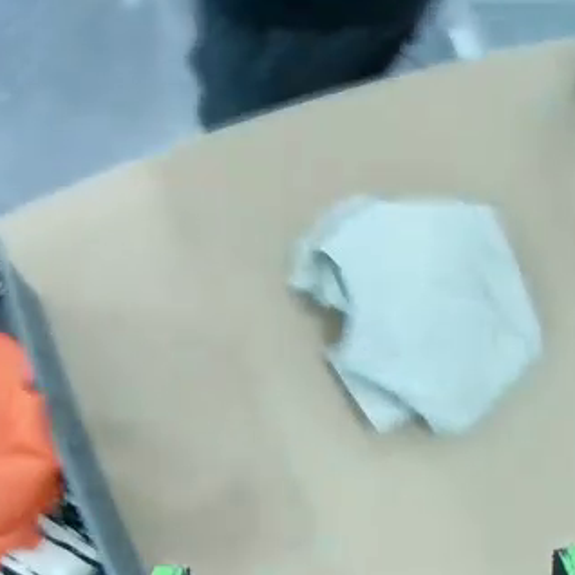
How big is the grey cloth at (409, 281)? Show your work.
Actual span ≈ 19.5 cm
Opposite edges: (367, 198), (478, 419)
Span in the image = √((478 - 367)² + (419 - 198)²) = 247 px
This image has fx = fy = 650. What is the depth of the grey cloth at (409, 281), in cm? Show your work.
Depth = focal length × actual span / span in the image = 650 × 19.5 / 247 = 51.3 cm
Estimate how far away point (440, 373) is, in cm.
49.7
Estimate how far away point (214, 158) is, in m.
0.53
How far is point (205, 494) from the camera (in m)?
0.49
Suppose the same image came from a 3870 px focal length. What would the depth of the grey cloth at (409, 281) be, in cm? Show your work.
Depth = focal length × actual span / span in the image = 3870 × 19.5 / 247 = 305.5 cm
